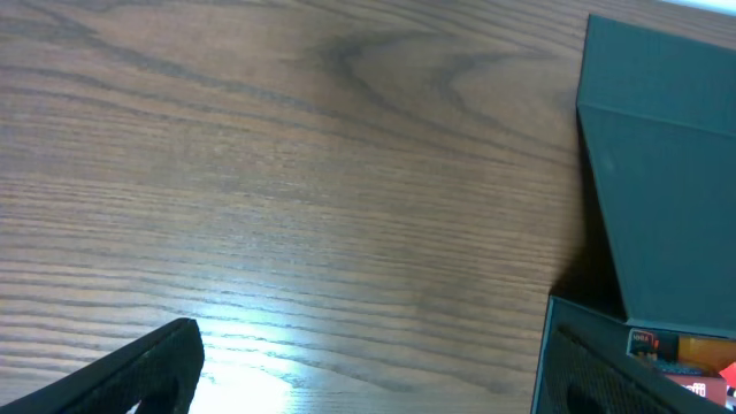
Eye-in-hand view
(1) what's the in-plane offset to the lid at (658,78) from the tool tip's line
In millimeters, please. Answer in a sentence.
Solution: Lining up the fingers on the lid means moving them 255 mm to the right and 31 mm up.
(2) Compute the depth of the lid in camera coordinates. In millimeters, please. Answer in a sentence.
Solution: The lid lies at roughly 328 mm from the camera.
